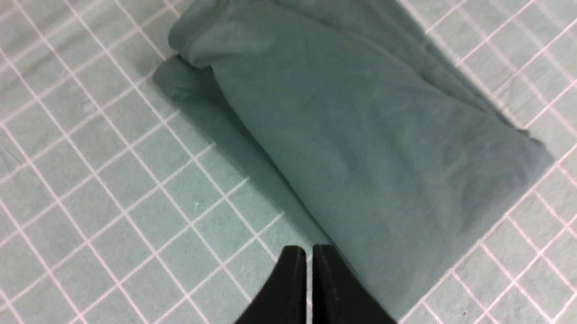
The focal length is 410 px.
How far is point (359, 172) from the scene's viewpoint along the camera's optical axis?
356 mm

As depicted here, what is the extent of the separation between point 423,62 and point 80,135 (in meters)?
0.35

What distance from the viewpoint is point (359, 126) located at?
0.37 metres

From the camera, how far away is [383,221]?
350mm

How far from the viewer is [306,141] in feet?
1.17

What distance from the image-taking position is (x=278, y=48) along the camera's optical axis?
39.1 centimetres

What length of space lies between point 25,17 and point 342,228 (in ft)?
1.25

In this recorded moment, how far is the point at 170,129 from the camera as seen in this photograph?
0.40 m

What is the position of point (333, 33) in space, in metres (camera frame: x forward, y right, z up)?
(0.400, 0.035, 0.132)

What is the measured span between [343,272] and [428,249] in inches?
10.94

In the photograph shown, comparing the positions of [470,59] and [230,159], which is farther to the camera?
[470,59]

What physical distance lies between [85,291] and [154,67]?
221 mm

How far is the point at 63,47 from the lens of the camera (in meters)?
0.41

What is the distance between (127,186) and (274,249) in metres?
0.15

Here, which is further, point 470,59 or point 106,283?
point 470,59

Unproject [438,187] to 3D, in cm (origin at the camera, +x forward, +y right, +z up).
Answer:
(36.4, 12.6, -1.6)

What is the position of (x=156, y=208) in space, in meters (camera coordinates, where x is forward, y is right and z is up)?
(0.383, -0.132, -0.036)

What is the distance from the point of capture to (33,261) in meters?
0.36

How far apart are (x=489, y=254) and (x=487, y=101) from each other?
0.16m

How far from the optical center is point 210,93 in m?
0.38

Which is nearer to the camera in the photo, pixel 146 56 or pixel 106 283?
pixel 106 283
